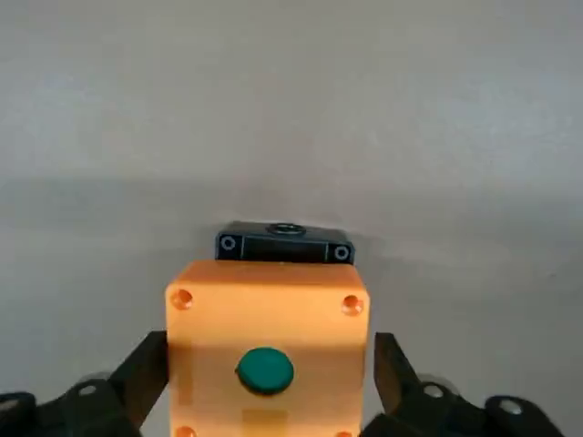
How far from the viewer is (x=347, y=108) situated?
0.19 metres

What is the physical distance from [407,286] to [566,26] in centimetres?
16.1

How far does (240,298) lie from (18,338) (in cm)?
18.3

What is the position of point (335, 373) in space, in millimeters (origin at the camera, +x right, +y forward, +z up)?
(16, 131, -56)

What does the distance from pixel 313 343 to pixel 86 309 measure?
159 mm

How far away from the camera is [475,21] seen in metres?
0.18

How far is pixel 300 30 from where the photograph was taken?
0.19m

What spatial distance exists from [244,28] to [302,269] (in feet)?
0.43

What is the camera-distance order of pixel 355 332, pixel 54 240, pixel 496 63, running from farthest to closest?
pixel 54 240 → pixel 496 63 → pixel 355 332

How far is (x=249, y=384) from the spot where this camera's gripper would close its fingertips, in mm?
28

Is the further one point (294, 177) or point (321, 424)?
point (294, 177)

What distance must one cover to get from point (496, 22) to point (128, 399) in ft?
0.78

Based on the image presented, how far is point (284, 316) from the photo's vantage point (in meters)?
0.13

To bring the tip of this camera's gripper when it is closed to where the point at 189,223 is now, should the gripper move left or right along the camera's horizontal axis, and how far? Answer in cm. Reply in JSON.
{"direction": "left", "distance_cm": 5.2}

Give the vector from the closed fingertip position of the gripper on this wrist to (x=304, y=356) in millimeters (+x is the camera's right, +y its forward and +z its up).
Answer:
(13, -25, 1)

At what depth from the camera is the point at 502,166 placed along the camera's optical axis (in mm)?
197

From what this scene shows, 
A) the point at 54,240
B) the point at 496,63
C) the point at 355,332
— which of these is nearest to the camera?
the point at 355,332

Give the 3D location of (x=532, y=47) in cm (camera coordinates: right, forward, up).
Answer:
(12.7, 18.6, 9.4)

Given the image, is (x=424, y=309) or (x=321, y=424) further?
(x=424, y=309)

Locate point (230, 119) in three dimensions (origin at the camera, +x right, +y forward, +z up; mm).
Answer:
(-35, 196, 58)

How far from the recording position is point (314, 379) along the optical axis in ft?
0.43

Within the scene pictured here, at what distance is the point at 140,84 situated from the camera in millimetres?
193

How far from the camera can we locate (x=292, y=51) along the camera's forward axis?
189 millimetres

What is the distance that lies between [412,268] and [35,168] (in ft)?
0.74

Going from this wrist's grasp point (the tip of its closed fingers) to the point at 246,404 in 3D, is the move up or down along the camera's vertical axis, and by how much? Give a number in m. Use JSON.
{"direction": "down", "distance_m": 0.018}

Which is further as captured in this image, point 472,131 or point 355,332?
point 472,131

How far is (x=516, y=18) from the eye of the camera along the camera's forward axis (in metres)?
0.18
